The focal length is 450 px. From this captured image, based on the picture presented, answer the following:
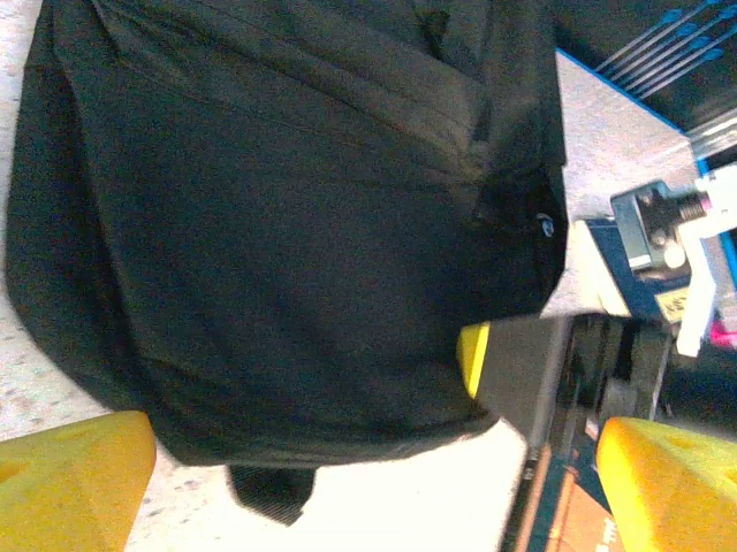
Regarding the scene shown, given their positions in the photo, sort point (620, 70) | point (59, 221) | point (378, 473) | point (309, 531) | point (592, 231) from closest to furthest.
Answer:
point (59, 221), point (309, 531), point (378, 473), point (592, 231), point (620, 70)

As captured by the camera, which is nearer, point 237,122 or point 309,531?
point 309,531

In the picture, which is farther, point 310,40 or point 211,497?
point 310,40

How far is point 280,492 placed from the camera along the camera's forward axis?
0.207 meters

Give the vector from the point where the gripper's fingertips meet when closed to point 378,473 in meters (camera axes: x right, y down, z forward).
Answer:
(0.004, 0.072, 0.146)

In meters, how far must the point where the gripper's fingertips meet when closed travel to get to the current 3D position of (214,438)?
0.122

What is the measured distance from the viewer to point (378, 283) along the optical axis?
0.869ft

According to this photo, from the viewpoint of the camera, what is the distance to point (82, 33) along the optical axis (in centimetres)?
21.1

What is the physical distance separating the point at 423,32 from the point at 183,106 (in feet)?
0.554

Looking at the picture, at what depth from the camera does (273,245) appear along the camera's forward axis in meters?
0.238

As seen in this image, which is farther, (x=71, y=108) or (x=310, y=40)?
(x=310, y=40)

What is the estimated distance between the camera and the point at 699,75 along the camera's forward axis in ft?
2.012

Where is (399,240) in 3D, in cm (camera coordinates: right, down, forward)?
(1.9, -2.2, 28.2)

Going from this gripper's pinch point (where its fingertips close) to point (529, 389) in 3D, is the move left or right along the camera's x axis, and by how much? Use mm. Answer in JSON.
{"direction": "right", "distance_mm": 68}

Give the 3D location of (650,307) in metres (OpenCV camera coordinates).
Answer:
(0.272, 0.031, 0.428)

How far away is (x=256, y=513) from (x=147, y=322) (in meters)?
0.098

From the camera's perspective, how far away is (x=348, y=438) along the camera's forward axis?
21.9 cm

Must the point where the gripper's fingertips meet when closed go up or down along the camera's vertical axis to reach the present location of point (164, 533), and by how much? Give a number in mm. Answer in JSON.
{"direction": "down", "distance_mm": 70}

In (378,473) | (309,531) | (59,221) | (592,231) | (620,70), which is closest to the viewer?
(59,221)

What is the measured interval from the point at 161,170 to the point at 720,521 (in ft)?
0.758

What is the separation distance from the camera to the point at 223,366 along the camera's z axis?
20.2 centimetres

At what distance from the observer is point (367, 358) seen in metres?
0.245

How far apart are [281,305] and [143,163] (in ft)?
0.310

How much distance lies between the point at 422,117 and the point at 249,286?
0.535ft

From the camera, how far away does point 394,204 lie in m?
0.289

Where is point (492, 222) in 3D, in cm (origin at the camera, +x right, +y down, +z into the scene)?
(8.9, -3.8, 32.2)

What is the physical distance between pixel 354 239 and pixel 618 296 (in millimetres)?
278
